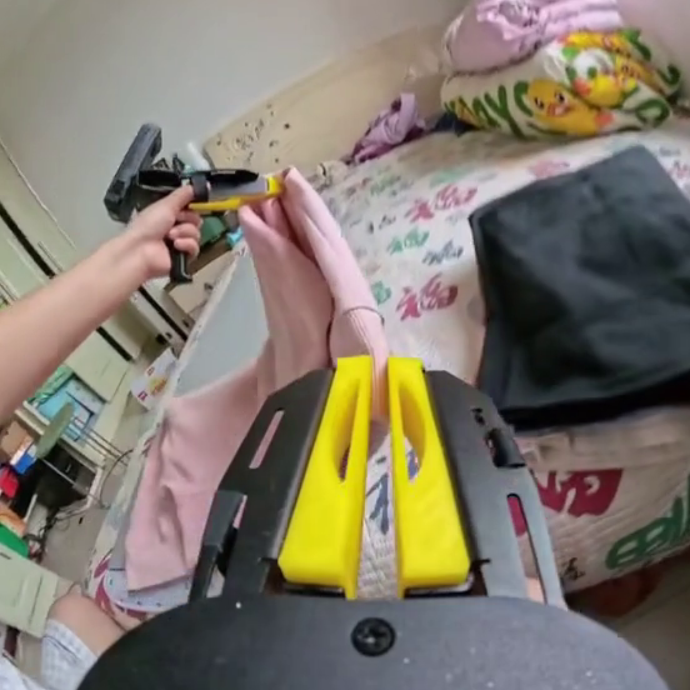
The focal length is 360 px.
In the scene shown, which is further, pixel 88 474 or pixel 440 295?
pixel 88 474

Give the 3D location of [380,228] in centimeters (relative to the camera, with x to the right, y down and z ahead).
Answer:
(9.5, -32.9, 96.9)

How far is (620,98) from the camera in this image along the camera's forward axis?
67.1 centimetres

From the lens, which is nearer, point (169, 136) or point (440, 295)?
point (440, 295)

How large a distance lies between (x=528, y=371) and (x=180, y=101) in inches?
108.72

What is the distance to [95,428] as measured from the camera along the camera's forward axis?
2.278 m

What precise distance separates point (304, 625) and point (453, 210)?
0.899 m

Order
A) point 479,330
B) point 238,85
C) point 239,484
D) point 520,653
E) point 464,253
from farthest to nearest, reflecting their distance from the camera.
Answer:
point 238,85
point 464,253
point 479,330
point 239,484
point 520,653

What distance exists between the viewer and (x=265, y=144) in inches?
86.00

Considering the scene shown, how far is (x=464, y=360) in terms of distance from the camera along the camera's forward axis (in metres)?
0.445

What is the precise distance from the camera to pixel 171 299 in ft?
7.428

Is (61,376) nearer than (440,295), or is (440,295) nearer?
(440,295)

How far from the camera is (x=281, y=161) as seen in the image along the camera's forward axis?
7.300 ft

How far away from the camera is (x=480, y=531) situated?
0.199 feet

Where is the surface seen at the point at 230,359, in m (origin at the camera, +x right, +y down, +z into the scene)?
(-0.255, 0.029, 0.773)

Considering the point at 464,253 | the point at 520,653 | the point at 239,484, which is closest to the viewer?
the point at 520,653

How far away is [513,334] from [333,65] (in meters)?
2.338

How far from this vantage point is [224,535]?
6.6 centimetres

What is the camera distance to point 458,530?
0.062m

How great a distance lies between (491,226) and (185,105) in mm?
2548

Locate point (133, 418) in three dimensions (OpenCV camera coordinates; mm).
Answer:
(-1565, 504, 2338)

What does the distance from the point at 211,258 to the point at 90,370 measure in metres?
1.414

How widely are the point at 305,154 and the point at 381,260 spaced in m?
1.797
